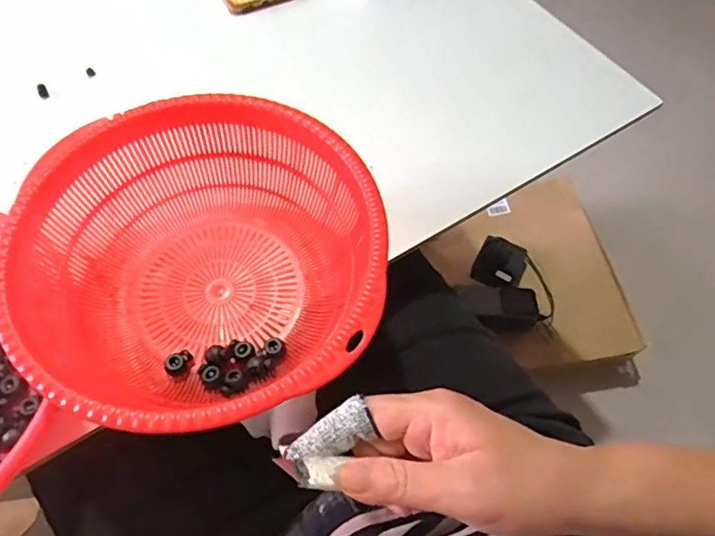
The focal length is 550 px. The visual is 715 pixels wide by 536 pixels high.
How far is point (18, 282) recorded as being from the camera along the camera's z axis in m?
0.329

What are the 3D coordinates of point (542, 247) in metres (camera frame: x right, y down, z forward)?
(0.322, -0.036, 0.958)

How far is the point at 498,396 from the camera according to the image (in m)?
0.456

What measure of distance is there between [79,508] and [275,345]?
18.5 cm

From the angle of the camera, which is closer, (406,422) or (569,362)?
(406,422)

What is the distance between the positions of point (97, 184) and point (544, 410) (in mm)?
402

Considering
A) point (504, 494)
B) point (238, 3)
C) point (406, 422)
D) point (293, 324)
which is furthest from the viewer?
point (238, 3)

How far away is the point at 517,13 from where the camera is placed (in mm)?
592

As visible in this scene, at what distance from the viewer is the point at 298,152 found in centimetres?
41.2

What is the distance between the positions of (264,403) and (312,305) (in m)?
0.122

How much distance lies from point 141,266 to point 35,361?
0.418ft

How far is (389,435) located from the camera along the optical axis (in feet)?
0.865

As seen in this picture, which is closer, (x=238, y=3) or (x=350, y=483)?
(x=350, y=483)

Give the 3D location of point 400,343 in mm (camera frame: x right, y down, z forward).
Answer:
(35, 62, 445)

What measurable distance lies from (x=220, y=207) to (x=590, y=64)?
401 mm

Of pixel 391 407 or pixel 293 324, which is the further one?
pixel 293 324

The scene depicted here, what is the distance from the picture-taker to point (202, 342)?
15.16 inches

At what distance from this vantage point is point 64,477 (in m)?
0.390

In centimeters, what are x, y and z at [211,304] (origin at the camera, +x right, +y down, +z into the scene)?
(-10.8, 2.7, 40.2)

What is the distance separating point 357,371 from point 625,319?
63.3 cm

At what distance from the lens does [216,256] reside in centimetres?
42.1

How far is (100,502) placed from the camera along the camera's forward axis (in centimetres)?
38.2

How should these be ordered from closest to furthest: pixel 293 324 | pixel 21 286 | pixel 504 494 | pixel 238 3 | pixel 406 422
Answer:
pixel 504 494, pixel 406 422, pixel 21 286, pixel 293 324, pixel 238 3
